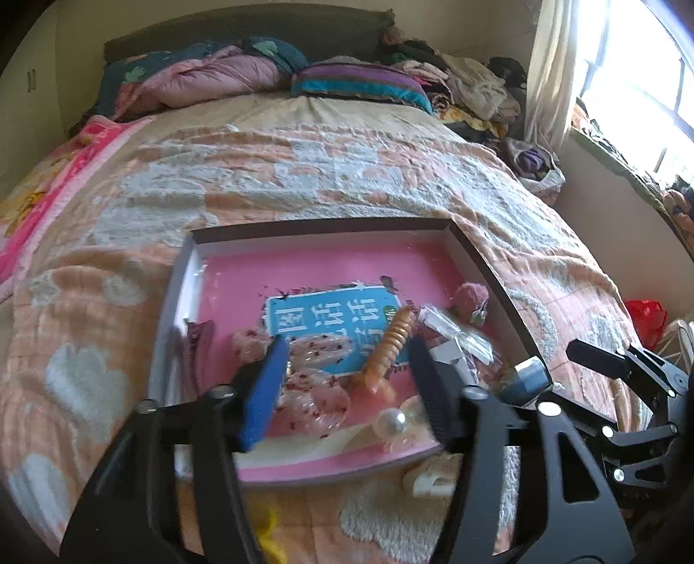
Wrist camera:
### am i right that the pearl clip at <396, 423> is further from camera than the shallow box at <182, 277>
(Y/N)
N.

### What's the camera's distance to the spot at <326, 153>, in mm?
484 mm.

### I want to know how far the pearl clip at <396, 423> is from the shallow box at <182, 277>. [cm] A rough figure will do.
21 cm.

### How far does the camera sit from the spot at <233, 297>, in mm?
234 mm.

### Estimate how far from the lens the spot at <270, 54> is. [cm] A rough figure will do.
82 cm.

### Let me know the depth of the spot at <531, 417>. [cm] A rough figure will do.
6 cm.

